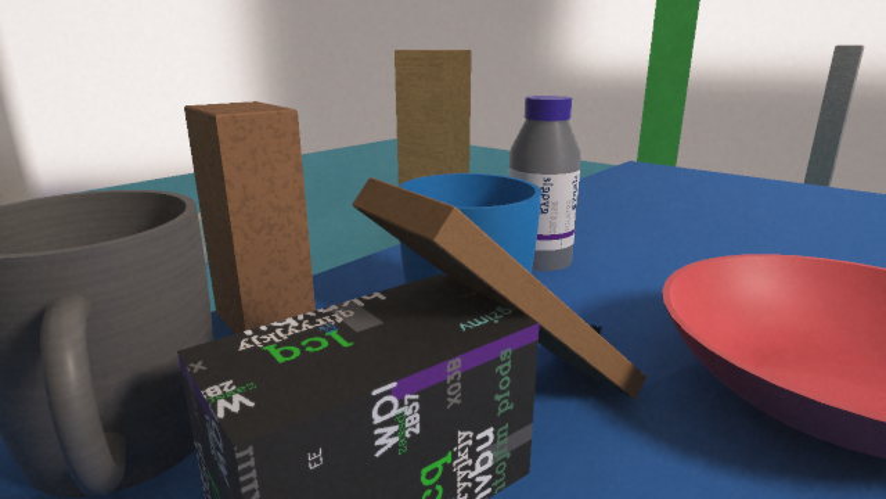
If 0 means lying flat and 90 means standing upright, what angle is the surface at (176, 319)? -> 88°.
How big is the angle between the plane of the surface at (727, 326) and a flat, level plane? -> 37°.
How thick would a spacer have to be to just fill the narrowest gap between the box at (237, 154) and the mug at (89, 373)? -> 3.1 centimetres.
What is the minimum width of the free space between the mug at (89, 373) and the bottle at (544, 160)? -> 21.0 centimetres.
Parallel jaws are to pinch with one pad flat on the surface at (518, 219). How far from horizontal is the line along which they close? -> 1°.
